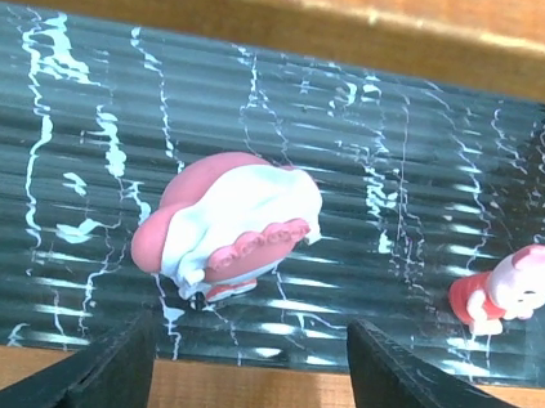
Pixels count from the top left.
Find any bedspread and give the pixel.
The camera can't see the bedspread from here.
I'm curious how wide the pink-and-white toy at (x=224, y=232) is.
0.050 m.
